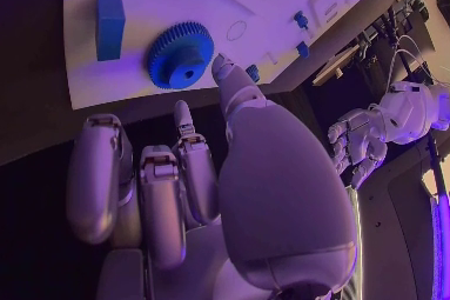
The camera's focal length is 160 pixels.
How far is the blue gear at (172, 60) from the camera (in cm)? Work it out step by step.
Real size ≈ 5.6 cm
Endpoints: (149, 77), (210, 36)
Size in pixels = √((210 − 149)² + (77 − 36)²) = 73 px
Distance from the camera = focal length × real size ÷ size in pixels = 160 × 5.6 ÷ 73 = 12.3 cm
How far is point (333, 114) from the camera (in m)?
1.980
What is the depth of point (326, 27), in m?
0.262
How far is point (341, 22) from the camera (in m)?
0.293
